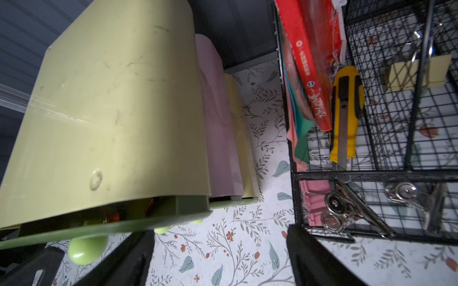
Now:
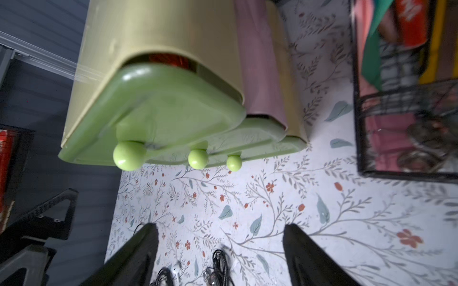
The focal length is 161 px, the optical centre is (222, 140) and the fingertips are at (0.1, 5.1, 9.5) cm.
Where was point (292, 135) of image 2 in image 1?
[247, 197]
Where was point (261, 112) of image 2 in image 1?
[224, 195]
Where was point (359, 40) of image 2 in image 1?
[291, 134]
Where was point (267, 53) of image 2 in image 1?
[228, 134]
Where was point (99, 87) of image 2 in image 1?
[75, 207]
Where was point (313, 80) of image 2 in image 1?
[263, 140]
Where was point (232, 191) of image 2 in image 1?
[193, 240]
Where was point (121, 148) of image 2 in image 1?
[81, 241]
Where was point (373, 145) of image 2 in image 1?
[306, 203]
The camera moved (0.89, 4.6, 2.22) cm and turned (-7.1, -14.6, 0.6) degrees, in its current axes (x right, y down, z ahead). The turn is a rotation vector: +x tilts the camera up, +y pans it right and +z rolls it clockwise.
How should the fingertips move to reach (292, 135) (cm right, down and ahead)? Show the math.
Same point in image 1: (247, 197)
Lens distortion: small, but non-square pixels can throw off triangulation
Depth ≈ 17.3 cm
Right of the camera = (x - centre x) * depth / focal length = (292 - 222) * 17.3 / 161 = 7.5 cm
Down from the camera = (y - centre y) * depth / focal length = (135 - 140) * 17.3 / 161 = -0.5 cm
From the fingertips = (right, down, depth) - fingertips = (7.5, -0.5, 17.3) - (0.1, 5.1, 9.5) = (7.4, -5.6, 7.8) cm
Would closing now pinch that exact spot? no
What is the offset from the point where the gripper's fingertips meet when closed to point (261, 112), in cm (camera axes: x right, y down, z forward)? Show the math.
Same point in image 1: (224, 195)
Lens distortion: small, but non-square pixels can throw off triangulation
Depth ≈ 11.9 cm
Right of the camera ≈ 2.9 cm
Down from the camera ≈ -1.9 cm
From the fingertips = (right, down, depth) - fingertips = (2.9, -1.9, 11.9) - (0.1, 5.1, 9.5) = (2.8, -7.0, 2.4) cm
Would closing now pinch that exact spot? no
